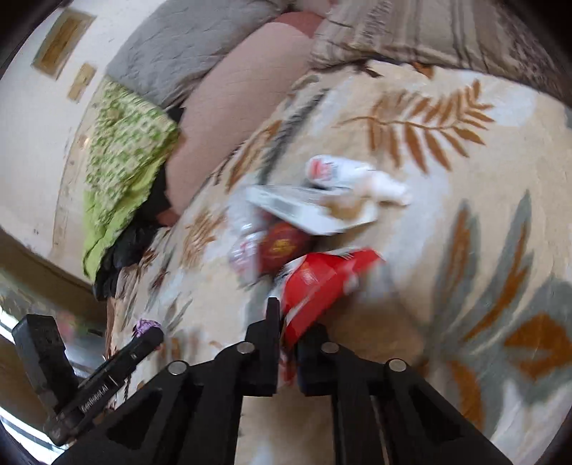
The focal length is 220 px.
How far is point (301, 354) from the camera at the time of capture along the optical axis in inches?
3.12

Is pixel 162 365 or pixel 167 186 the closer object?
pixel 162 365

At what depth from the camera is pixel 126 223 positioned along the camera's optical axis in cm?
55.2

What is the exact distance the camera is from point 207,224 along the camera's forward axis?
1.188 feet

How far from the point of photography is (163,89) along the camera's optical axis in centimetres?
43.3

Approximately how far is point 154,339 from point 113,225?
58.8 cm

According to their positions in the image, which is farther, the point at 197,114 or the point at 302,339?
the point at 197,114

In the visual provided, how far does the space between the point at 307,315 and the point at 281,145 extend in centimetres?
28.1

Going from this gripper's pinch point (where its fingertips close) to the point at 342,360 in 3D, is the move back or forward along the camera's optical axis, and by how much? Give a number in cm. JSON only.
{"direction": "back", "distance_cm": 5.8}

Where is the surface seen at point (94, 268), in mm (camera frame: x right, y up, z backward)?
(-680, -76, -577)

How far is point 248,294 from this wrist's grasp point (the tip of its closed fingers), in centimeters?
8.8

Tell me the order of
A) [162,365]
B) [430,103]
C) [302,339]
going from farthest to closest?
1. [162,365]
2. [430,103]
3. [302,339]

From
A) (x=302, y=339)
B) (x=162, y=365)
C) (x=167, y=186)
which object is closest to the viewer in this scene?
(x=302, y=339)

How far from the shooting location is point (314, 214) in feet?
0.454

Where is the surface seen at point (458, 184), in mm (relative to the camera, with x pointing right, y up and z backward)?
(114, 41, -103)

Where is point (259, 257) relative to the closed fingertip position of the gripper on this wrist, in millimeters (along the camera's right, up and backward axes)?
(-21, 28, -63)

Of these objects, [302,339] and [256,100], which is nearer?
[302,339]

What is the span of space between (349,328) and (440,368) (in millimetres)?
62

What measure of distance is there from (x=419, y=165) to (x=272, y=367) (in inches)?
6.28

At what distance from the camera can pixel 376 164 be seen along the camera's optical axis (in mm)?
161

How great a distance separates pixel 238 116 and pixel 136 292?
0.574 meters

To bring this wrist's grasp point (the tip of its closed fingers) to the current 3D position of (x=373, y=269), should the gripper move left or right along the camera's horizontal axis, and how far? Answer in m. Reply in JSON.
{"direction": "right", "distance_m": 0.057}

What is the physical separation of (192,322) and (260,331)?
207 mm

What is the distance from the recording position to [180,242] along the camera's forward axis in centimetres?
43.3

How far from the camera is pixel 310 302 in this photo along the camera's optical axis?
0.101 m

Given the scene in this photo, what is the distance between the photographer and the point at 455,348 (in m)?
0.073

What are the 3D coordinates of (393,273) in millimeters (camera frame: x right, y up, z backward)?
(67, -15, -119)
